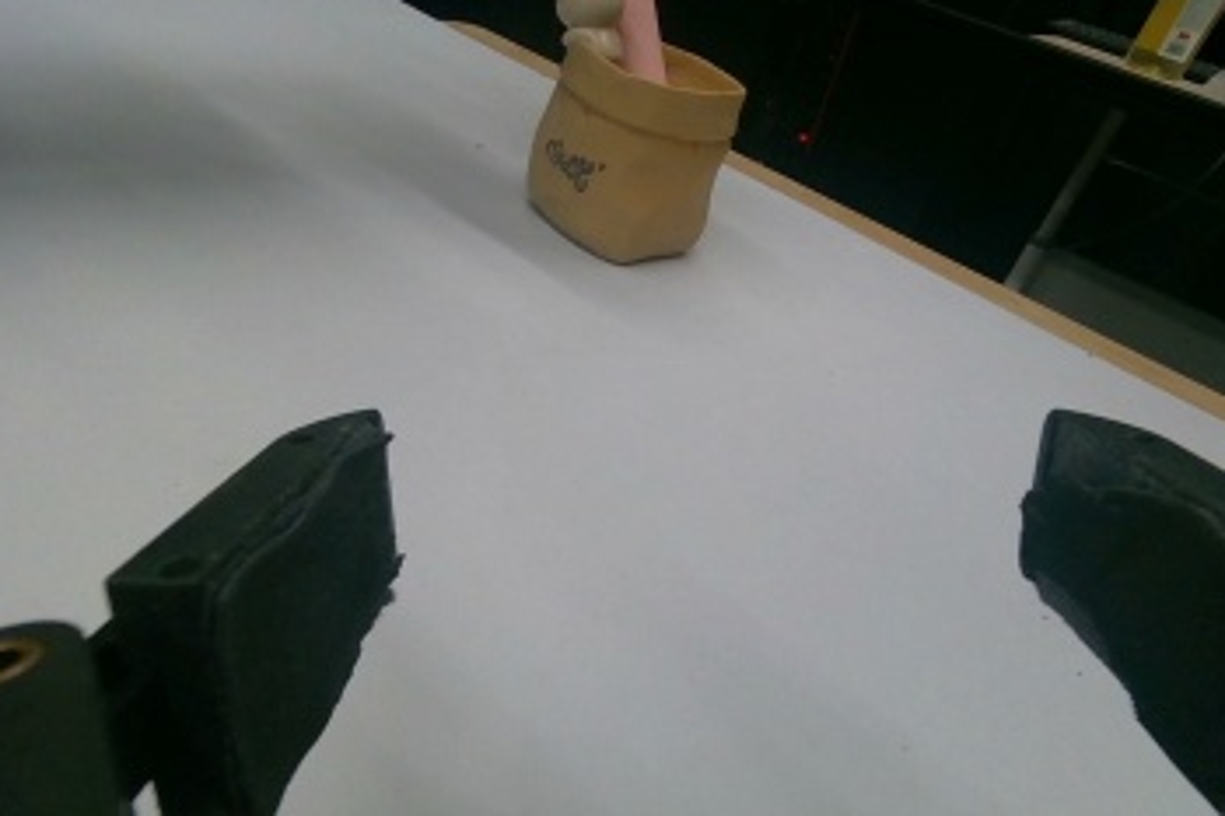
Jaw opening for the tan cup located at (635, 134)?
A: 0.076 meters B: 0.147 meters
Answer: A
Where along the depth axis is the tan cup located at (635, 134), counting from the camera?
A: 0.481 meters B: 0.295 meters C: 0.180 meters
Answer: B
